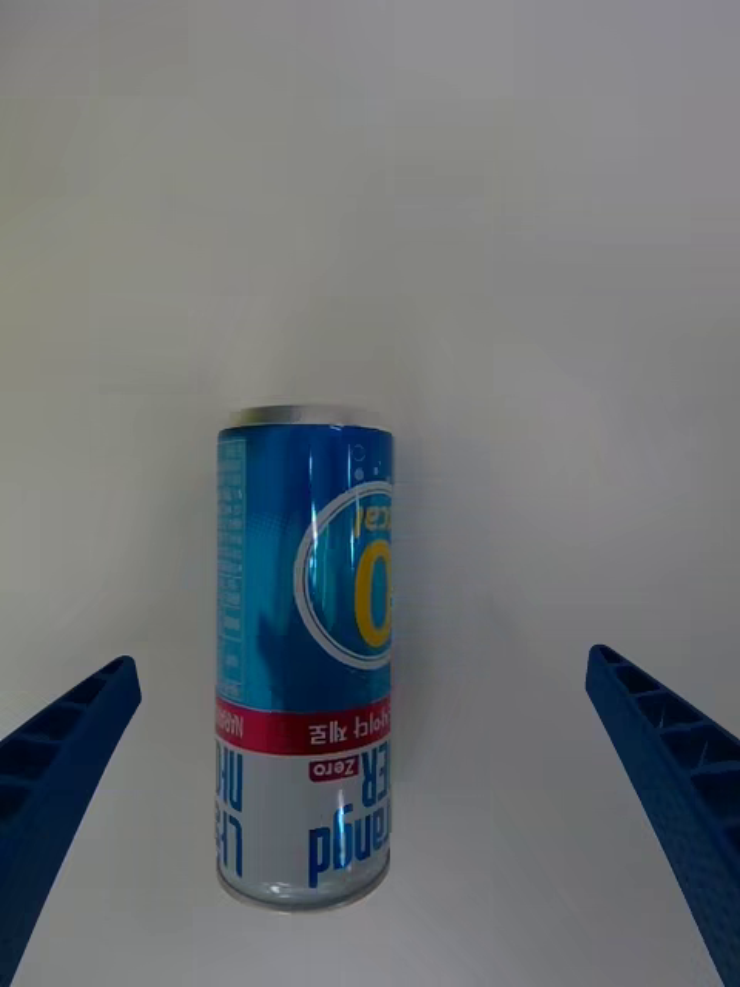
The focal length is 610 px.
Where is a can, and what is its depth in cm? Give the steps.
Pixel: (306, 663)
Endpoints: (304, 407), (304, 910)
Apparent size = 910 - 407 = 503 px
Real size ~ 13.2 cm
Distance = focal length * real size / apparent size = 610 * 13.2 / 503 = 16.0 cm
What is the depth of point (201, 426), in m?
0.21
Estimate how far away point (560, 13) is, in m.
0.20
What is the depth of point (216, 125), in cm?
21.6
